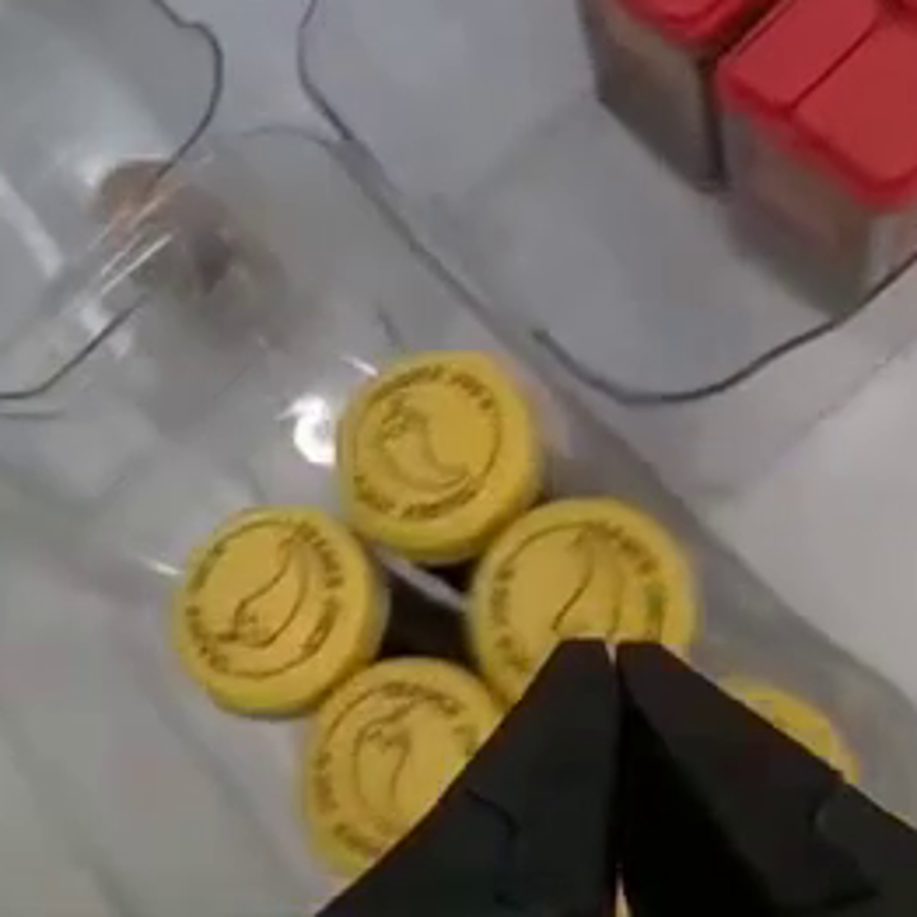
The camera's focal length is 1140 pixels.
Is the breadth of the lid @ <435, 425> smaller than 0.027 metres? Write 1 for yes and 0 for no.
0
